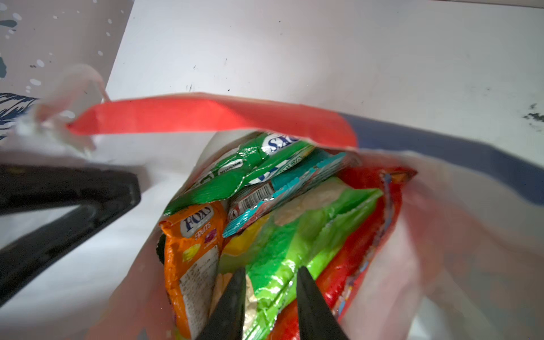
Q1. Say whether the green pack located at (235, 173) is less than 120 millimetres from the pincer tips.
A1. yes

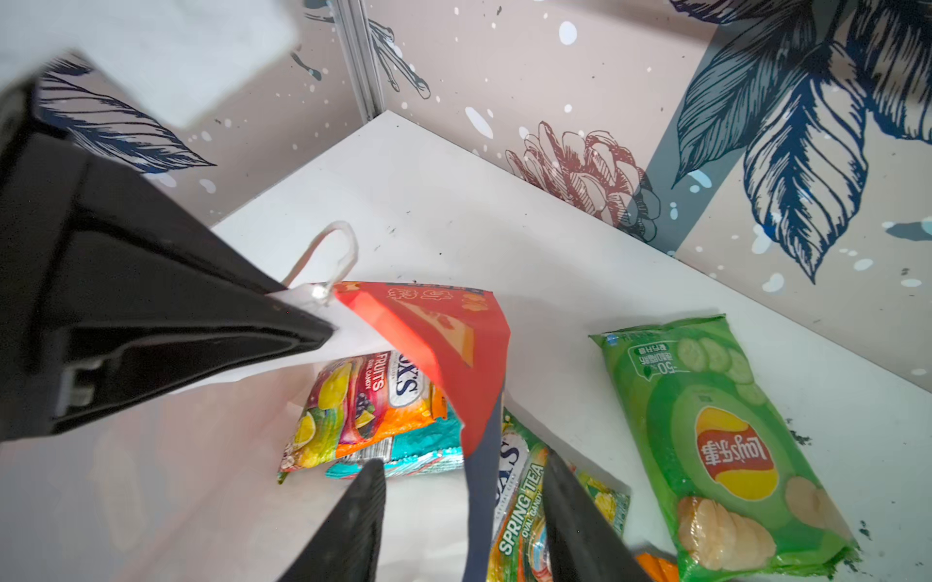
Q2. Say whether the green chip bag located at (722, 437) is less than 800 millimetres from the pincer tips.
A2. yes

